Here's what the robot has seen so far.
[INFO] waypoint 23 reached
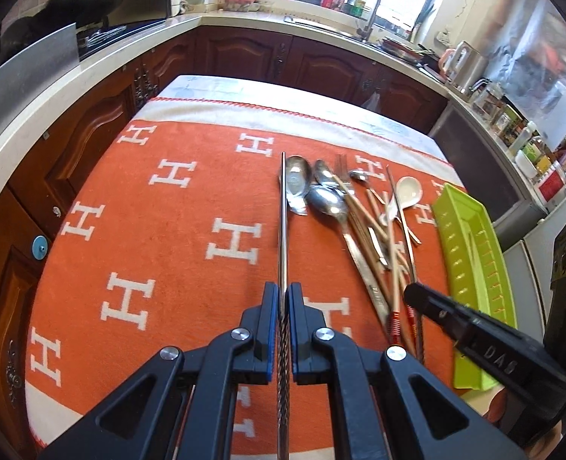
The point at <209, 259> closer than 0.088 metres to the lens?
No.
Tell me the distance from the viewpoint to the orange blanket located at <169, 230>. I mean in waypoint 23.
Its depth is about 0.204 metres.
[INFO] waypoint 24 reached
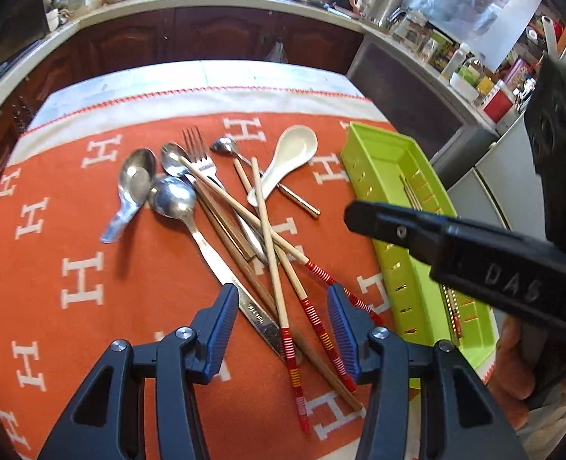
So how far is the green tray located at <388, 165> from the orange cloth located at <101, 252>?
Close to 0.357 metres.
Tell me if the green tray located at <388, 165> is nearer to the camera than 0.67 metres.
Yes.
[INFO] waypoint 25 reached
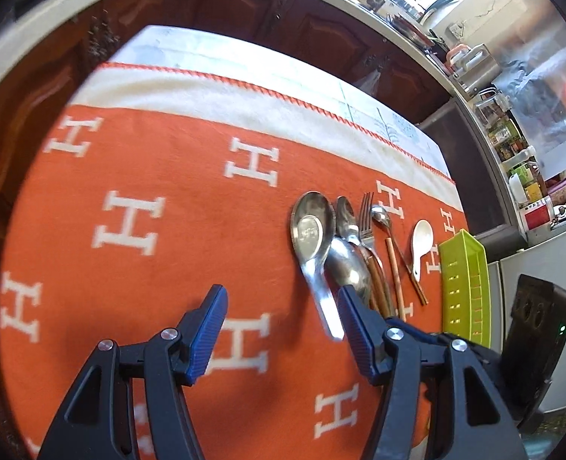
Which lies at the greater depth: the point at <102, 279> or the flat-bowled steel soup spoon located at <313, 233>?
Probably the flat-bowled steel soup spoon located at <313, 233>.
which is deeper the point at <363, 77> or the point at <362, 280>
It's the point at <363, 77>.
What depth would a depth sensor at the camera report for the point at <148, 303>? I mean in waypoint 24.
0.148 metres from the camera.
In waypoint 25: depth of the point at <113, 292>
Somewhere near 0.119 metres.
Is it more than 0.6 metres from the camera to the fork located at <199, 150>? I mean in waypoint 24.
No.
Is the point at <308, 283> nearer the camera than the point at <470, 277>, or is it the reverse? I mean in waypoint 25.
That's the point at <308, 283>.
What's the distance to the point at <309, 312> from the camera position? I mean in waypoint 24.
Depth: 0.173 metres.
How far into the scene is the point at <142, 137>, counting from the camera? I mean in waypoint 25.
Around 0.159 metres.
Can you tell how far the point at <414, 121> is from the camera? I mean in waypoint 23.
Roughly 0.911 metres from the viewpoint.
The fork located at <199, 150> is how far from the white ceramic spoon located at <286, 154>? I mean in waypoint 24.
My estimate is 0.094 metres.
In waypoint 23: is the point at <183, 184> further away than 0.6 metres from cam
No.
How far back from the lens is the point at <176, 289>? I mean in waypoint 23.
Its depth is about 0.177 metres.
